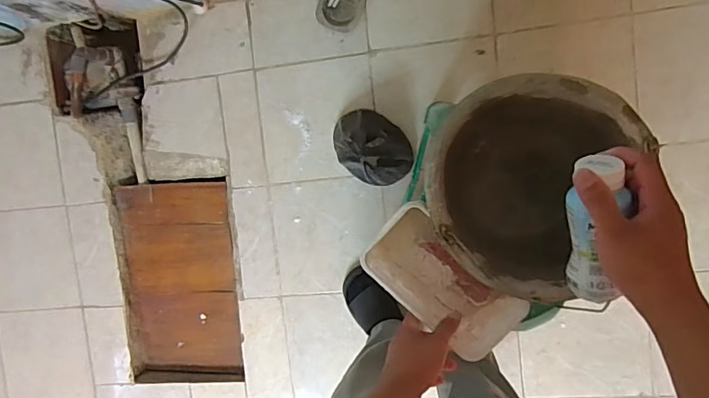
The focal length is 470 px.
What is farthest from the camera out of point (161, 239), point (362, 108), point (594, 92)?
point (161, 239)

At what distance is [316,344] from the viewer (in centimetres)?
128.9

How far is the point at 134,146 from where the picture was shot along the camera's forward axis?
50.59 inches

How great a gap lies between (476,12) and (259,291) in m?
0.917

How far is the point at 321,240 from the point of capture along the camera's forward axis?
1246 millimetres

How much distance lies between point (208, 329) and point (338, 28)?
3.101 feet

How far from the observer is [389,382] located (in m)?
0.511

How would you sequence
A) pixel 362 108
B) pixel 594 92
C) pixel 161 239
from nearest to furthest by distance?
pixel 594 92 → pixel 362 108 → pixel 161 239

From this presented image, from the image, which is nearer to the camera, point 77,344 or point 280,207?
point 280,207

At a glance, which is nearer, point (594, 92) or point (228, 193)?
point (594, 92)

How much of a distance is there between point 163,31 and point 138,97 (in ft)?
0.616

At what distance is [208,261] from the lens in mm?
1370

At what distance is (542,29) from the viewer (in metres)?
1.102

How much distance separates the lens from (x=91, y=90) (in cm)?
124.1

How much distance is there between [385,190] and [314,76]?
1.125 feet

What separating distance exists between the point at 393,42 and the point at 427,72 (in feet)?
0.372

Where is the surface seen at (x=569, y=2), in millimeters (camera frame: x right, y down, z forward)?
(498, -456, 1092)

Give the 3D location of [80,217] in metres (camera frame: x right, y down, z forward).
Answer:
(-0.777, 0.052, 1.327)

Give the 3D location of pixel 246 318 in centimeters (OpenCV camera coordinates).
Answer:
(-30.7, 33.9, 132.7)

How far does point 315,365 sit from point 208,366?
37.6 centimetres

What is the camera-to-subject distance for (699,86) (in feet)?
3.548

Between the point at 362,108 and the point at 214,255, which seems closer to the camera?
the point at 362,108
